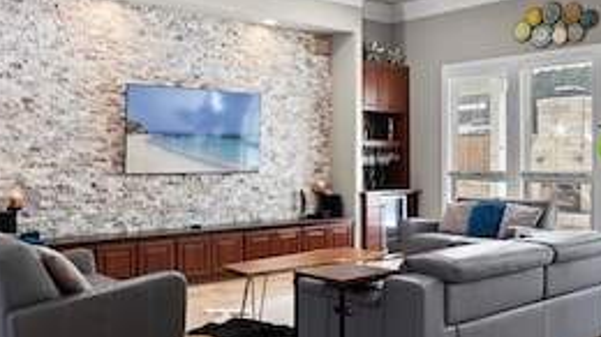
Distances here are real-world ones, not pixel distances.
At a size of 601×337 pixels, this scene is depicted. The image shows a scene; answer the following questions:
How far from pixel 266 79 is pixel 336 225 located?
5.73 ft

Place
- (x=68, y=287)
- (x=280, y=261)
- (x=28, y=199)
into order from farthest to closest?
(x=28, y=199), (x=280, y=261), (x=68, y=287)

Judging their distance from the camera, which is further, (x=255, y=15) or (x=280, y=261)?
(x=255, y=15)

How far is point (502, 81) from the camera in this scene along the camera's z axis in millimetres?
7424

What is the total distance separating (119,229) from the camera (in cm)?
656

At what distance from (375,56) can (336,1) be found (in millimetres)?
1017

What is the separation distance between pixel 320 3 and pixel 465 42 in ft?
5.73

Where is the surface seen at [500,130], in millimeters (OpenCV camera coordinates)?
(2244, -430, 7493)

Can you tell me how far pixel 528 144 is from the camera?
7198 mm

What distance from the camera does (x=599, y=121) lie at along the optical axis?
6446 mm

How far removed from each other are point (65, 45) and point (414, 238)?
3.45 metres

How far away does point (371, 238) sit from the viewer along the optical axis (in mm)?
7891

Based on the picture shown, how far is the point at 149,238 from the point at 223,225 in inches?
39.7

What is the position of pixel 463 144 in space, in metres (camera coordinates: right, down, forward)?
(1.92, -0.29, 7.89)

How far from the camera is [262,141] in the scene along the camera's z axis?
24.6 ft

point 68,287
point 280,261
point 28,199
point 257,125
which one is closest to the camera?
point 68,287

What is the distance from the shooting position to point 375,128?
27.5ft

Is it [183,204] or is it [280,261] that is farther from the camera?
[183,204]

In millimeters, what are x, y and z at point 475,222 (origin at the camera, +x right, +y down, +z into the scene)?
(1553, 475, 5980)

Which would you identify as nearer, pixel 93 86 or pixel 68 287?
pixel 68 287

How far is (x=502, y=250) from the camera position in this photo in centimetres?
358

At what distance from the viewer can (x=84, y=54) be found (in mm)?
6316

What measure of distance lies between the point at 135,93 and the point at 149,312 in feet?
10.6
